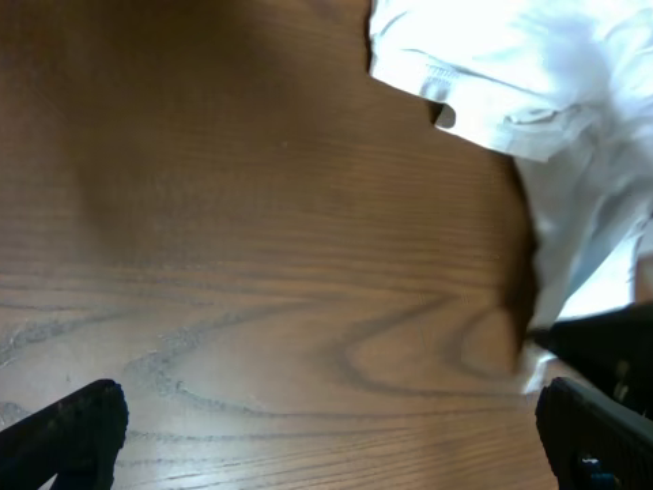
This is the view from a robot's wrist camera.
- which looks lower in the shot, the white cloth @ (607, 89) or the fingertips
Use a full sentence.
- In the shot, the fingertips appear lower than the white cloth @ (607, 89).
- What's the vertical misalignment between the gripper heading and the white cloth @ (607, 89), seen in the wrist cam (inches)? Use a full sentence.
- The TCP, moving up or down in the tool frame to center on the white cloth @ (607, 89), needs to go 1.0 in up.
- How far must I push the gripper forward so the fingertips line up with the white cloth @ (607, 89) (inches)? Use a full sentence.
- The axial distance from the jaws to the white cloth @ (607, 89) is 13.6 in.
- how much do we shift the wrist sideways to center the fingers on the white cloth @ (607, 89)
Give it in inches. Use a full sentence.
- Measured sideways from the fingers, the position of the white cloth @ (607, 89) is 9.7 in right.
